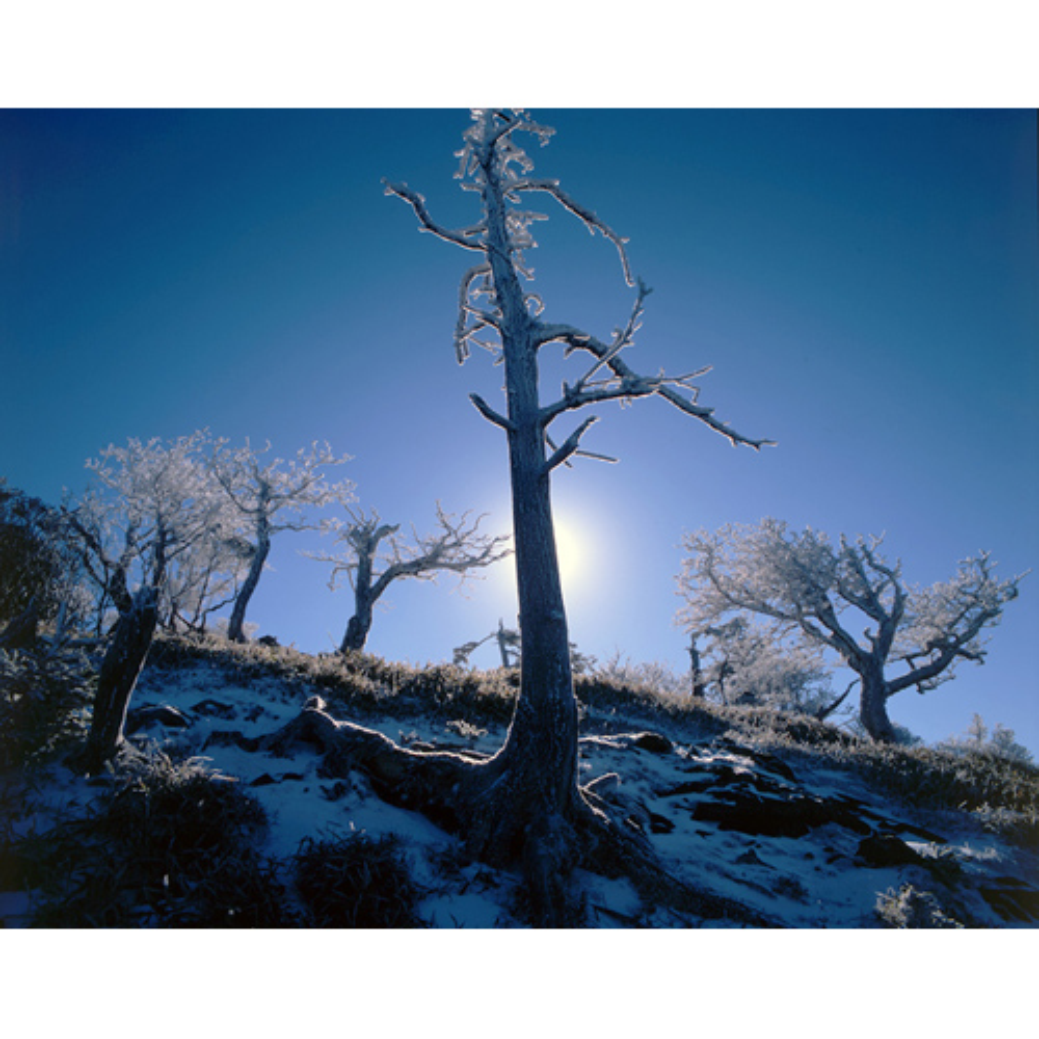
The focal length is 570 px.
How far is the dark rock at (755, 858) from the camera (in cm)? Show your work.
Edges: (734, 862), (773, 866)
Actual span ≈ 41.6 cm
Span in the image = √((773 − 734)² + (866 − 862)²) = 39 px
Distance = focal length × actual span / span in the image = 570 × 41.6 / 39 = 608.0 cm
